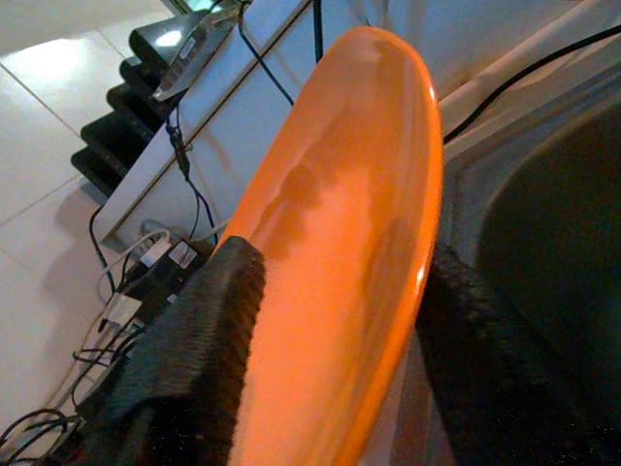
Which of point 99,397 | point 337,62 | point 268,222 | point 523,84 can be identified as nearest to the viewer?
point 337,62

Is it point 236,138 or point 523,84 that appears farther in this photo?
point 236,138

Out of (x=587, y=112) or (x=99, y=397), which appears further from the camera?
(x=99, y=397)

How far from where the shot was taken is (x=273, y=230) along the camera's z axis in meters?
0.22

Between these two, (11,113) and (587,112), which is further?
(11,113)

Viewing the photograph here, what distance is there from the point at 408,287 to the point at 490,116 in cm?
34.2

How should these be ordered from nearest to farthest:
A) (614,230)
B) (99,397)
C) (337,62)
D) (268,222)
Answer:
1. (337,62)
2. (268,222)
3. (614,230)
4. (99,397)

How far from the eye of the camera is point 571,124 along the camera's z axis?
27.3 cm

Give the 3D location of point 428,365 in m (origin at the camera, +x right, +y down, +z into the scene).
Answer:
(0.025, 0.029, 0.083)

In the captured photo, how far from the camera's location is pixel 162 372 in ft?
0.20

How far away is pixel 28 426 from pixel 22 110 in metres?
0.55

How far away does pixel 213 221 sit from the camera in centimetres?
62.1

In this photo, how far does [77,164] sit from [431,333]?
0.76 m

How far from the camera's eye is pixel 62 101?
781 mm

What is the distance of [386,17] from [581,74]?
169mm

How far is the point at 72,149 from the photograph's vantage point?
75.3cm

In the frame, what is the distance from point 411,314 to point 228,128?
1.517 ft

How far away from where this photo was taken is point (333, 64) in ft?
0.63

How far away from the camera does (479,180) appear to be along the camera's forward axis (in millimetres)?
304

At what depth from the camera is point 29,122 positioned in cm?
72.1

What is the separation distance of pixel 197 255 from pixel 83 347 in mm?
249

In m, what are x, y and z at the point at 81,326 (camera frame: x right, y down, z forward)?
(-0.399, 0.169, 0.666)

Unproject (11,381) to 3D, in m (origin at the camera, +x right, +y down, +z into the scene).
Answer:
(-0.436, 0.221, 0.560)
